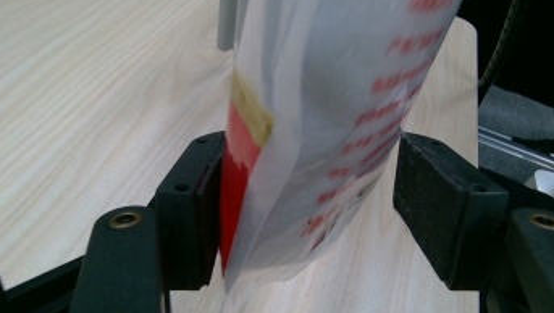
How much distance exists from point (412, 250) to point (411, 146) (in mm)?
145

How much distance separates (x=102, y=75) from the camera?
285 mm

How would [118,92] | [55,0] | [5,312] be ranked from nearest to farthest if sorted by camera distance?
1. [5,312]
2. [118,92]
3. [55,0]

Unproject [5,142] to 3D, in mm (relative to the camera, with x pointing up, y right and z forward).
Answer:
(9, -177, 234)

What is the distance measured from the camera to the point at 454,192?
7.7cm

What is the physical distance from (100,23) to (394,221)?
0.307 m

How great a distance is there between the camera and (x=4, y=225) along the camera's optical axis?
0.656ft

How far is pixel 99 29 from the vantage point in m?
0.320

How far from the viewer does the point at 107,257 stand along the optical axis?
0.206ft

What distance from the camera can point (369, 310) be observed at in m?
0.194

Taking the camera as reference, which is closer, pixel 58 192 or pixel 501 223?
pixel 501 223

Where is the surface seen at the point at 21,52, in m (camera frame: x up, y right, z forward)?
(0.084, -0.205, 0.289)

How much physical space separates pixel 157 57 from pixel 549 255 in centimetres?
30.7

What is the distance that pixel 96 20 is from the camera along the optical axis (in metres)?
0.328

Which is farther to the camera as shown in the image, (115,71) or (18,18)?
(18,18)

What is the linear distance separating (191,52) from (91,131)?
0.378 ft

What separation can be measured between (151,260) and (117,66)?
272 mm

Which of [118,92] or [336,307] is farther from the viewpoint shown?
[118,92]

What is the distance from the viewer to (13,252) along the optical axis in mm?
191

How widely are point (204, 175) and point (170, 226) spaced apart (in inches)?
0.57

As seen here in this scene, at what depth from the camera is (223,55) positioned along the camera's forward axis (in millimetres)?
321

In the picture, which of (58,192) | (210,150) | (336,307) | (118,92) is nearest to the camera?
(210,150)

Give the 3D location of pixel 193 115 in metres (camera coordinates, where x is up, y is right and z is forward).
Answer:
(0.031, -0.064, 0.270)
